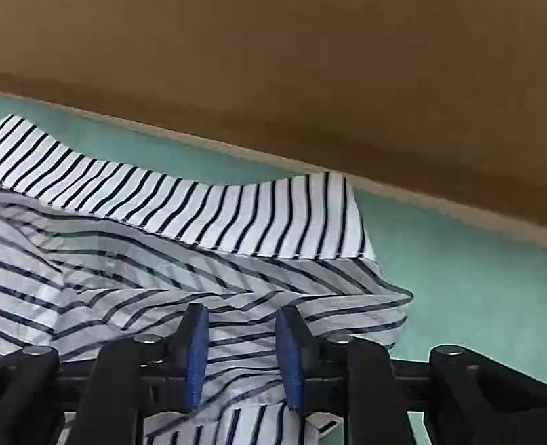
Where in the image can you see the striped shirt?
[141,227]

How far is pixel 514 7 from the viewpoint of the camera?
0.421ft

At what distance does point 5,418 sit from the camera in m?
0.062

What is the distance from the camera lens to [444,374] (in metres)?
0.085

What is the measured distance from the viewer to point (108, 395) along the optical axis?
74 millimetres

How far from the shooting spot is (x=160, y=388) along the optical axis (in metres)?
0.088

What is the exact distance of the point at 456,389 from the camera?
0.255 ft

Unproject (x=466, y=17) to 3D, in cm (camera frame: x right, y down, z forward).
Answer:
(6.0, -6.2, 13.9)

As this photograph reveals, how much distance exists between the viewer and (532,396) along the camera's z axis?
72 mm

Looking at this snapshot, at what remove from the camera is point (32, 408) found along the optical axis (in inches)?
2.76
